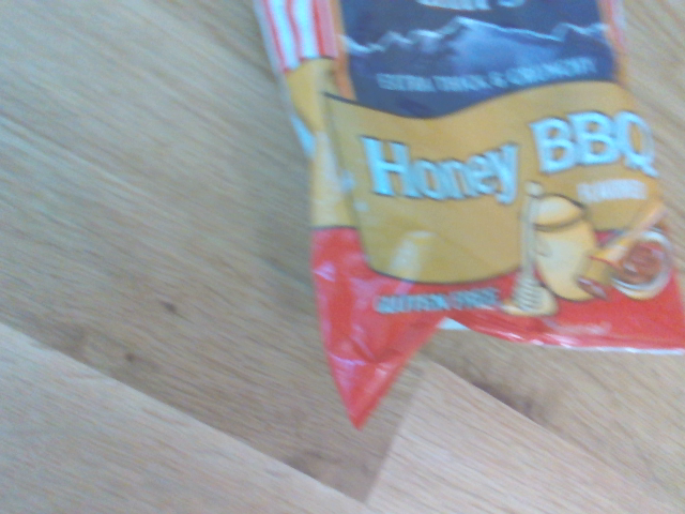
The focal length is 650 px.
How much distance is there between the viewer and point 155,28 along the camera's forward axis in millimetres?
195

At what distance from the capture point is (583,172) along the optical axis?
0.614 ft

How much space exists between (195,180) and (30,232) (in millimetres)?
48

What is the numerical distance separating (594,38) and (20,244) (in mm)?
177

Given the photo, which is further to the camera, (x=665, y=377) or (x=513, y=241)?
(x=665, y=377)

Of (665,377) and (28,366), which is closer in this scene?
(28,366)

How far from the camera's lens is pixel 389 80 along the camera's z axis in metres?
0.184

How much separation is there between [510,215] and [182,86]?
105mm

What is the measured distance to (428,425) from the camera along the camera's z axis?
0.729ft

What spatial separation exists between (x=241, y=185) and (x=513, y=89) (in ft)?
0.284

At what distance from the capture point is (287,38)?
0.186 metres

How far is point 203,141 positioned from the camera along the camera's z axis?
0.652ft

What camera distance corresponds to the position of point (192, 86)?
0.650 feet

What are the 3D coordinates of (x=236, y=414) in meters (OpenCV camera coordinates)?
(-0.033, 0.051, 0.202)

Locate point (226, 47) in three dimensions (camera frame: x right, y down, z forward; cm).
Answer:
(-3.6, -6.3, 20.1)

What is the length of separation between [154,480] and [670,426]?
0.633ft

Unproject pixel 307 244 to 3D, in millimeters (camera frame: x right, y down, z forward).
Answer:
(-12, -2, 209)

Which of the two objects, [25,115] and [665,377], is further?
[665,377]

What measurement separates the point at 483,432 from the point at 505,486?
2.2 cm

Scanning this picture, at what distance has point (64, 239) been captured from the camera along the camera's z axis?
0.186 m

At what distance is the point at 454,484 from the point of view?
226 mm
